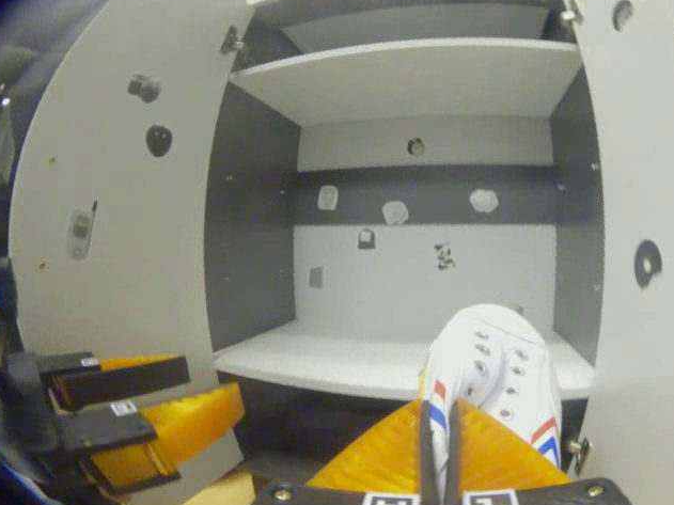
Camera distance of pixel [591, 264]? 32.9 cm
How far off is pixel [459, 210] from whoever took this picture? 57.8 cm
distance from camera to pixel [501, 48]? 31.9 cm
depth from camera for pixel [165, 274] 36.5 cm
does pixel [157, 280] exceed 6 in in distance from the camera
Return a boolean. true
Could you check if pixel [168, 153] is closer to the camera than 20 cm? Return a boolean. false
